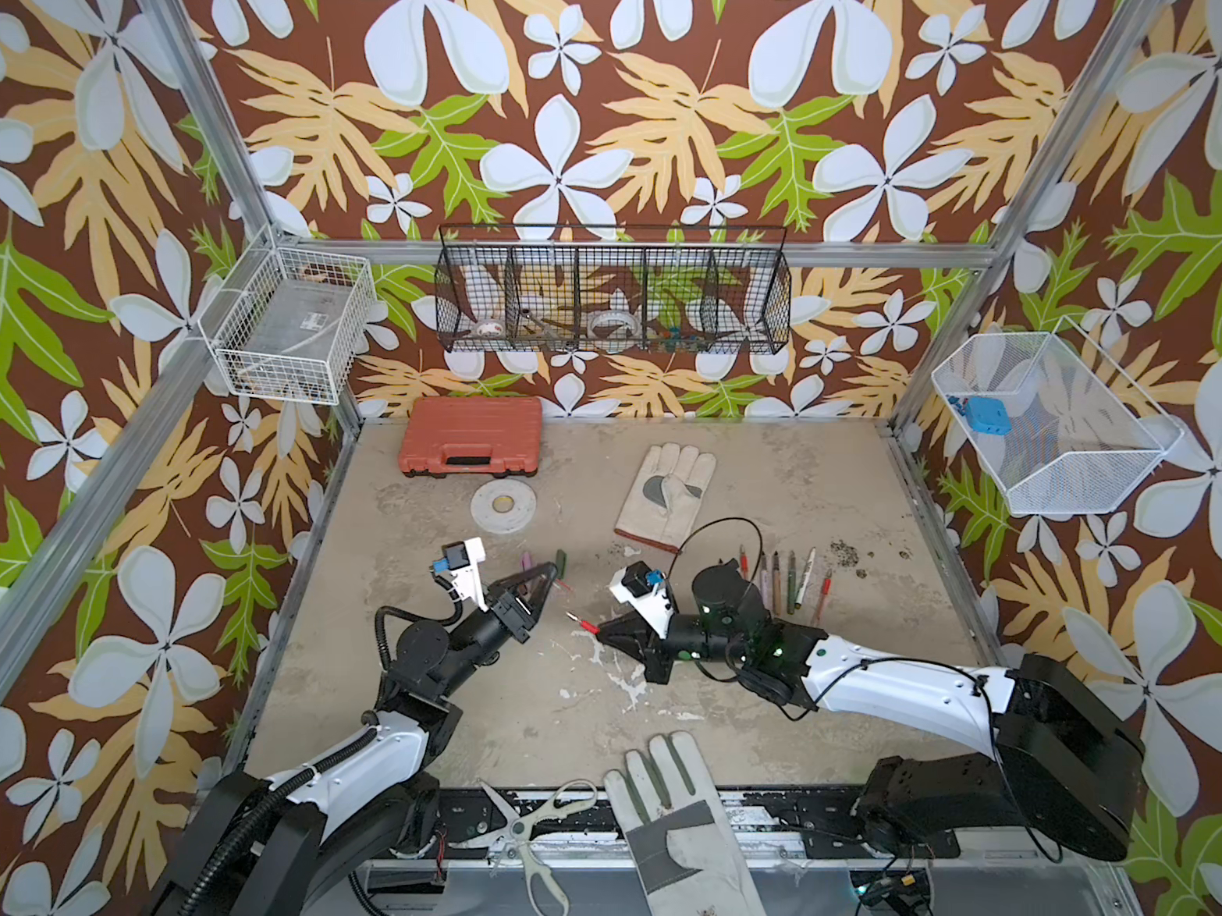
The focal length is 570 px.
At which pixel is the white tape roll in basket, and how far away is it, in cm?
(618, 327), 109.2 cm
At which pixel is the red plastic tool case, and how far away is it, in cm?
(499, 436), 116.1 cm
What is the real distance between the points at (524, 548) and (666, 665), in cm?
40.7
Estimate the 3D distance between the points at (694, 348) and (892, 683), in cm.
59.6
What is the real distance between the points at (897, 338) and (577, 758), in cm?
95.7
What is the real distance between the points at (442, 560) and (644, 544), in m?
0.422
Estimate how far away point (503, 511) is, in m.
1.074
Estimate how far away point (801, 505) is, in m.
1.095
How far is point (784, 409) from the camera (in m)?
1.248
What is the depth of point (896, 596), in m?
0.974
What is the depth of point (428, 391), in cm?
120.6
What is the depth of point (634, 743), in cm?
82.8
